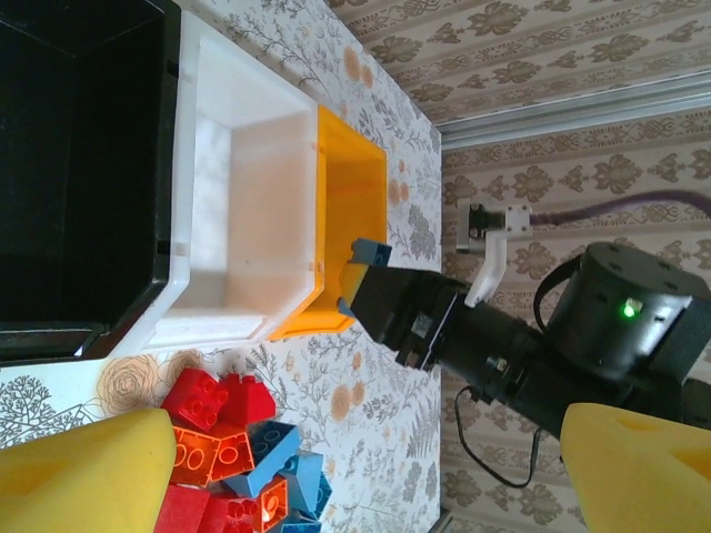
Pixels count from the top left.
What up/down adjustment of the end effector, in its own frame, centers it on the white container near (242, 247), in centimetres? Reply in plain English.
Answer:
The up/down offset of the white container near (242, 247) from the tool axis, in the gripper frame, is 5.9cm down.
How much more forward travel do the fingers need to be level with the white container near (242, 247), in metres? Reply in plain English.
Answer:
The remaining forward travel before the fingers are even with the white container near (242, 247) is 0.234m.
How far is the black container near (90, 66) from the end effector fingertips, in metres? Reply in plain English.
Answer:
Right now, the black container near (90, 66) is 0.248m from the gripper tips.
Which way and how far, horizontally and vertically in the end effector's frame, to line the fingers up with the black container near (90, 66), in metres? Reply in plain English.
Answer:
Aligning the claw with the black container near (90, 66) in the gripper's own frame takes 0.148m left and 0.069m up.
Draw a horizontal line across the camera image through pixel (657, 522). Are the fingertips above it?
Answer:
Yes.
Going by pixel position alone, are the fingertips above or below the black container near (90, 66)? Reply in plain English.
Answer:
The fingertips appear below the black container near (90, 66) in the photo.
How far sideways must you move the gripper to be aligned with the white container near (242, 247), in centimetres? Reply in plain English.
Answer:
The lateral shift required before the jaws line up with the white container near (242, 247) is 9.2cm left.
